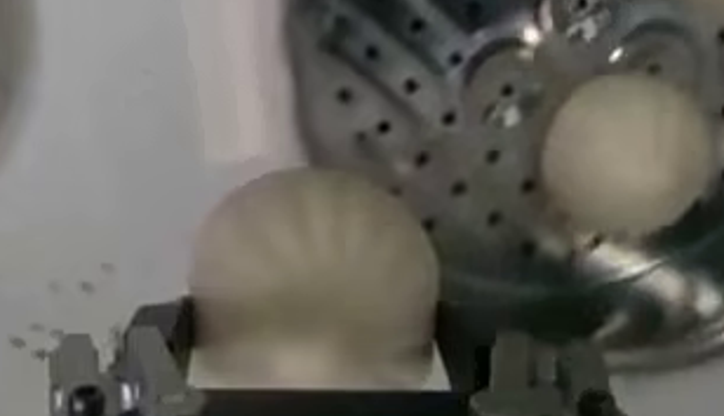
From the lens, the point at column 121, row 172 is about 50 cm away.
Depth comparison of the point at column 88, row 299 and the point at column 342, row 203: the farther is the point at column 88, row 299.
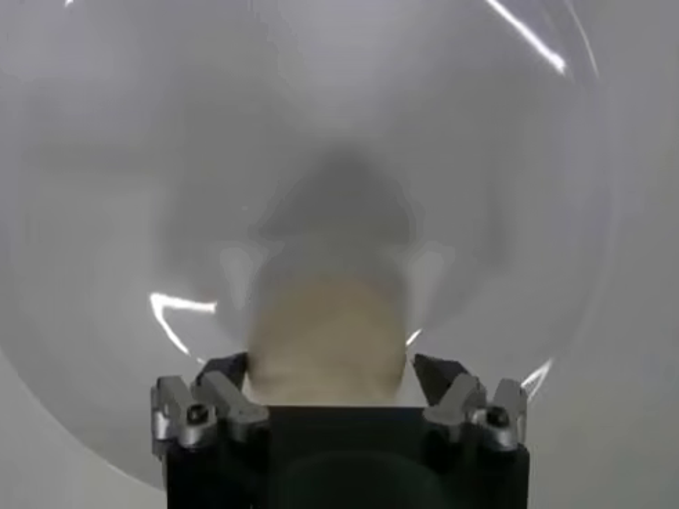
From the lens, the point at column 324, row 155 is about 24 cm away.
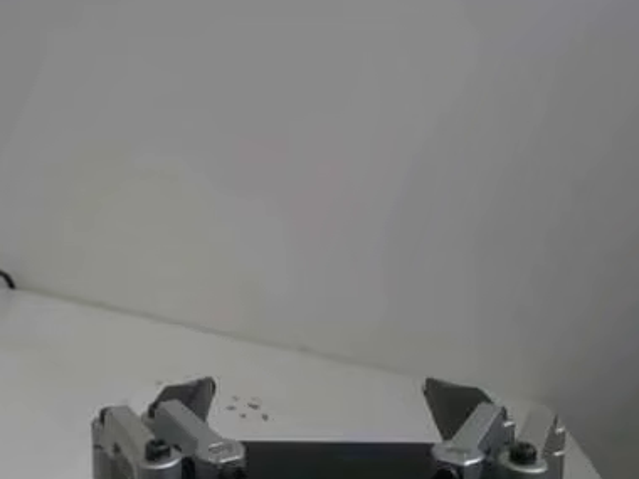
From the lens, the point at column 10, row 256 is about 64 cm away.
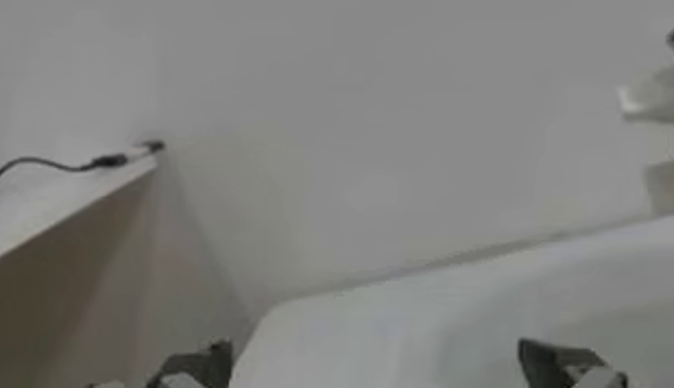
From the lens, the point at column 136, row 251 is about 87 cm away.
